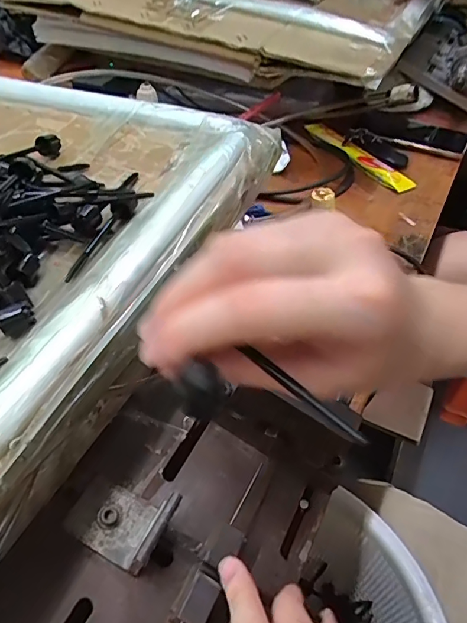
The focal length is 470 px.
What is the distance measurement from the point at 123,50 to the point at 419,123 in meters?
0.486

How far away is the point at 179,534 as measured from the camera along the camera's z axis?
0.275 meters

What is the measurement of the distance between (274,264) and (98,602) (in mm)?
209

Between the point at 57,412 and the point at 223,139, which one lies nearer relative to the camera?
the point at 57,412

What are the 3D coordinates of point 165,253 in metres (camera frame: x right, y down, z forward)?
(-0.041, -0.035, 0.288)

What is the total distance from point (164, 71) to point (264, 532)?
71.1cm

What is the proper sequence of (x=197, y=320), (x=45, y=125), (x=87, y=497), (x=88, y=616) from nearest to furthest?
(x=197, y=320), (x=88, y=616), (x=87, y=497), (x=45, y=125)

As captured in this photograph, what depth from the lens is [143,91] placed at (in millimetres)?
673

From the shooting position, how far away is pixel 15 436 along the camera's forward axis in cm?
20.4

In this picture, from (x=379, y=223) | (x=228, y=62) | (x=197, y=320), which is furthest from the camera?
(x=228, y=62)

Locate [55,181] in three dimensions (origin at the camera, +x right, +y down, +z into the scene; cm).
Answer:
(-12.8, -9.4, 34.1)

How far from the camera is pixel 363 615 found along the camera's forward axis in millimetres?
509

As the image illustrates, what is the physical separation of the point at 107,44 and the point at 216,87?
0.200 meters

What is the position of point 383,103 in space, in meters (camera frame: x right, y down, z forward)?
(0.202, -0.279, 0.637)

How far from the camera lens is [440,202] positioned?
57.6 centimetres

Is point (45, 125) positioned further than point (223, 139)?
Yes

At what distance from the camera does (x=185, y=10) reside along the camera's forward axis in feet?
2.157

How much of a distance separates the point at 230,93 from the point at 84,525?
0.642 m

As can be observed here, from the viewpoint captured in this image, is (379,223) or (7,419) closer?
(7,419)

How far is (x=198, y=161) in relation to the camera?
1.153 ft

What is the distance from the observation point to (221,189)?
1.124 ft

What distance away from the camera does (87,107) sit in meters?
0.442

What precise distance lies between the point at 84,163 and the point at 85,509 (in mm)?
254
